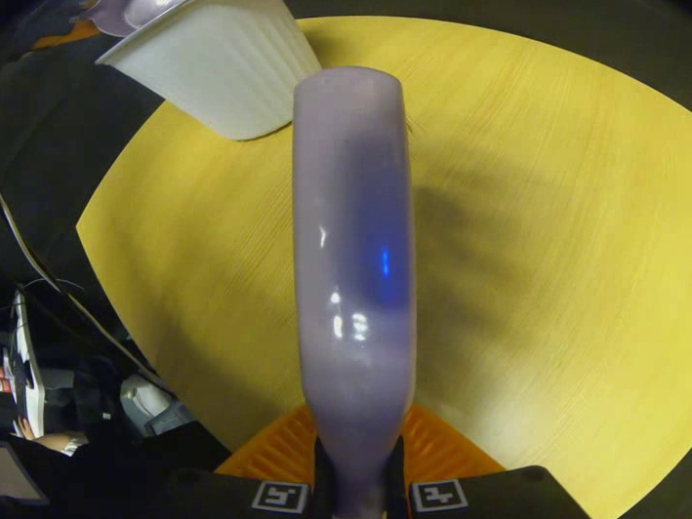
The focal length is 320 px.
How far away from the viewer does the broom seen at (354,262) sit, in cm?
About 8.4 centimetres
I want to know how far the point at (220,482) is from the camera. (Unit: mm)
About 59 millimetres
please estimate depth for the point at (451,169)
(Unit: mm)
About 210 millimetres
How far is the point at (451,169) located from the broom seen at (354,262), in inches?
About 6.5 inches
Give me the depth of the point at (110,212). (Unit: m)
About 0.338 metres
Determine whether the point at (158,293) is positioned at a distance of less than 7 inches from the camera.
No
